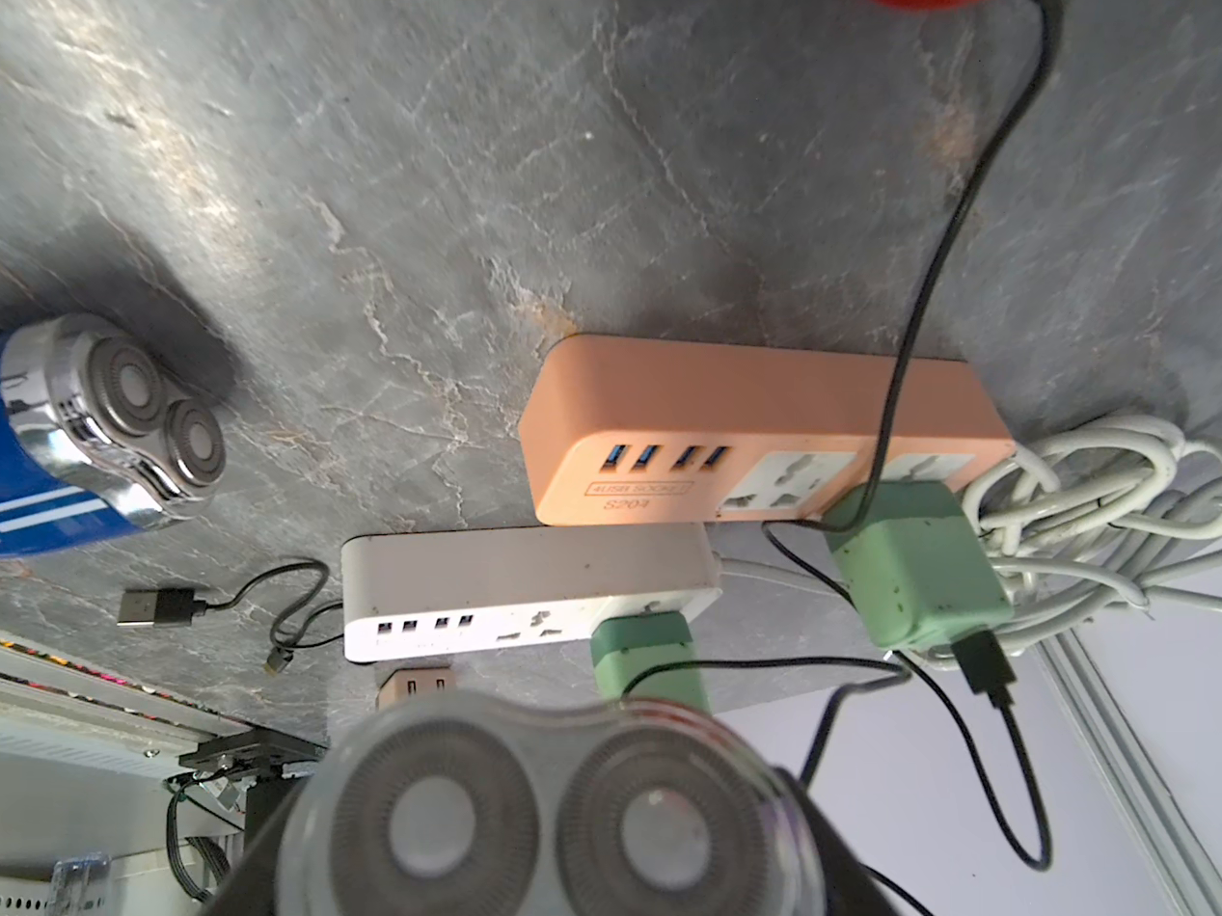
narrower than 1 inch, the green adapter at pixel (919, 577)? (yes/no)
no
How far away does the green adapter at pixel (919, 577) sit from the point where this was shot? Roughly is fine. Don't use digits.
eight inches
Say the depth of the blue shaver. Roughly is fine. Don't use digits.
five inches
